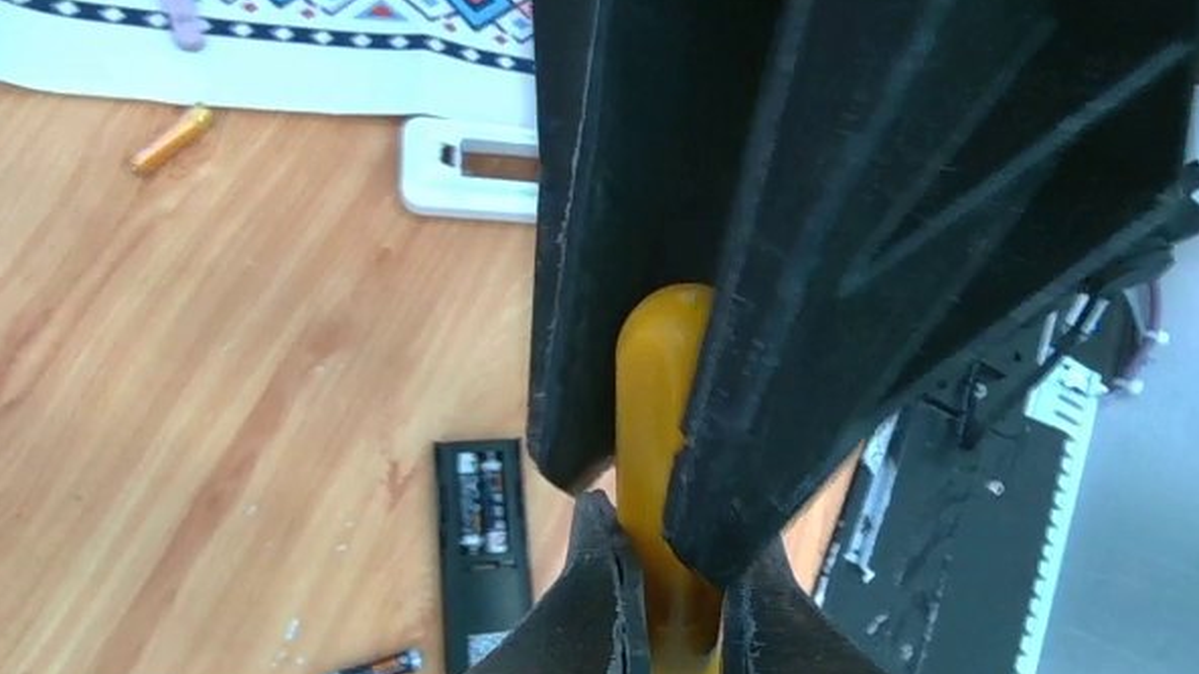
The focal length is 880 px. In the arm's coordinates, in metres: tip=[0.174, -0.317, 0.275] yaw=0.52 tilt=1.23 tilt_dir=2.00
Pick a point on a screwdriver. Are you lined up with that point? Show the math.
Screwdriver: pixel (671, 316)
Where the gripper would land if lowered vertically: (687, 517)
Gap right in the image ~ -0.016 m
Gap up in the image ~ 0.013 m
Image right, in the arm's axes = (cos(yaw), sin(yaw)) = (cos(0.52), sin(0.52)) = (0.868, 0.497)
Image up, in the arm's axes = (-sin(yaw), cos(yaw)) = (-0.497, 0.868)
Move = gap right * image right + gap up * image up = -0.016 * (0.868, 0.497) + 0.013 * (-0.497, 0.868) = (-0.020, 0.003) m
Target = tip + move = (0.174, -0.317) + (-0.020, 0.003) = (0.154, -0.314) m
Distance to move = sqrt((-0.020)**2 + 0.003**2) = 0.02022 m
Lined up (within 0.02 m)? 0.02022 >= 0.02, so no
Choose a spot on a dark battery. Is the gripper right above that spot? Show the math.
Dark battery: pixel (481, 488)
Where the gripper would land if lowered vertically: (687, 517)
Gap right in the image ~ -0.029 m
Gap up in the image ~ 0.063 m
Image right, in the arm's axes = (cos(yaw), sin(yaw)) = (cos(0.52), sin(0.52)) = (0.868, 0.497)
Image up, in the arm's axes = (-sin(yaw), cos(yaw)) = (-0.497, 0.868)
Move = gap right * image right + gap up * image up = -0.029 * (0.868, 0.497) + 0.063 * (-0.497, 0.868) = (-0.056, 0.040) m
Target = tip + move = (0.174, -0.317) + (-0.056, 0.040) = (0.118, -0.277) m
Distance to move = sqrt((-0.056)**2 + 0.040**2) = 0.069 m
Lined up (within 0.02 m)? 0.069 >= 0.02, so no
